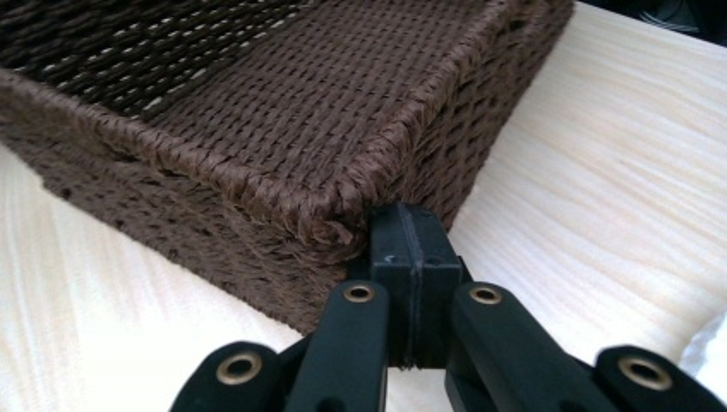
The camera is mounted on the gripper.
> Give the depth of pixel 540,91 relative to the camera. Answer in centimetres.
about 29 centimetres
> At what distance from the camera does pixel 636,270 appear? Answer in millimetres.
about 190 millimetres
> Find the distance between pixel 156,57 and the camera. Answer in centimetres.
about 29 centimetres
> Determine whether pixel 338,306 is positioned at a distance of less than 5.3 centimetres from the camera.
no
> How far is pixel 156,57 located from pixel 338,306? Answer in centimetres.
about 30 centimetres
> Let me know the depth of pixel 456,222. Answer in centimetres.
about 22 centimetres
